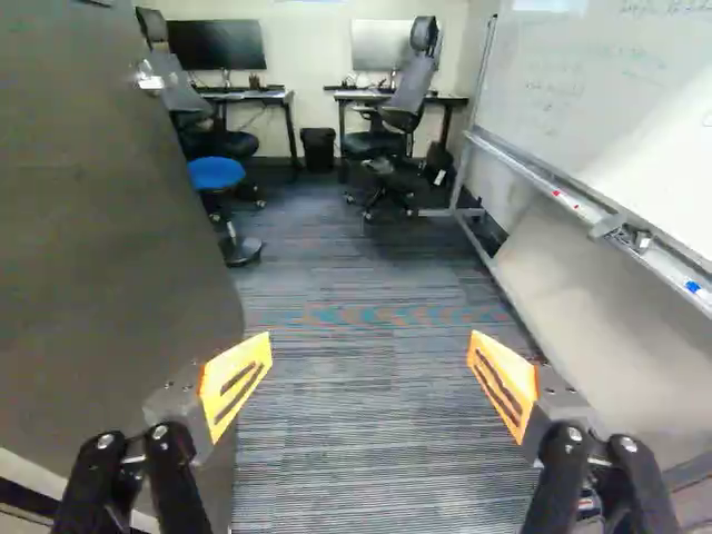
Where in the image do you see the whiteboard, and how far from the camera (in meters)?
[624,106], 0.752 meters

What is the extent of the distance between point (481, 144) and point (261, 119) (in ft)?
7.93

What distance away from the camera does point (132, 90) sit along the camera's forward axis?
1.906 feet

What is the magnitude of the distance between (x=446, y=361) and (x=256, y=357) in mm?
1149

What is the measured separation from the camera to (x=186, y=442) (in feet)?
0.35

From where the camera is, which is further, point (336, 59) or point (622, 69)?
point (336, 59)

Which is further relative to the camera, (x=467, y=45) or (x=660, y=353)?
(x=467, y=45)

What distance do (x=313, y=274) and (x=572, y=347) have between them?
4.372ft

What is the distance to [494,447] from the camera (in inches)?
37.00

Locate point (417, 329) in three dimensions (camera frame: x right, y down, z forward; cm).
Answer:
(25.8, 25.7, 131.9)

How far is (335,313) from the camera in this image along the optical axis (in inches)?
54.59

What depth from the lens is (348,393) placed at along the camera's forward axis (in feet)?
3.51

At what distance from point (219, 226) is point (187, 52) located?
1.67m

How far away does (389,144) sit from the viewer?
75.32 inches

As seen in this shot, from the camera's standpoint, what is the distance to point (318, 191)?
2.57m

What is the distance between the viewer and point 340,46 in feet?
8.08

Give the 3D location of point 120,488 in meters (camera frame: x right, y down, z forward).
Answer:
(-0.095, 0.082, 0.099)

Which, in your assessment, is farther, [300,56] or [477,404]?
[300,56]
